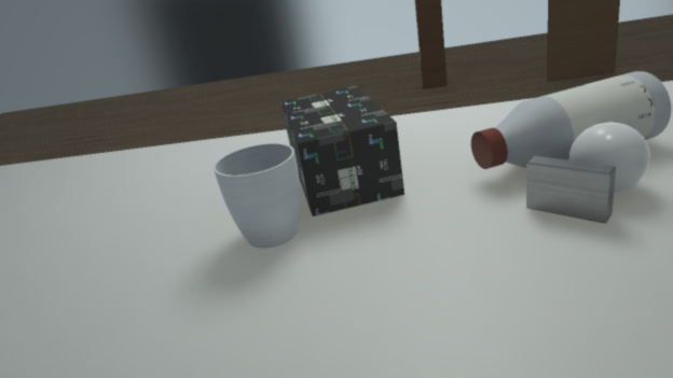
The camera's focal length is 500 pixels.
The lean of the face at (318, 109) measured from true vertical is 90°.
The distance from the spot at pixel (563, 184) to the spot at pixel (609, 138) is 4.3 cm.
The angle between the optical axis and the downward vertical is 65°.
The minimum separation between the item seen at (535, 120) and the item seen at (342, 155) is 5.9 cm.
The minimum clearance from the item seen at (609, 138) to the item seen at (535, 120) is 0.5 cm.
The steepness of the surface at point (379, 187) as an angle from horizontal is 90°.
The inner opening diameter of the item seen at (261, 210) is 5.5 cm.
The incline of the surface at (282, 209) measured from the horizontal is 82°.
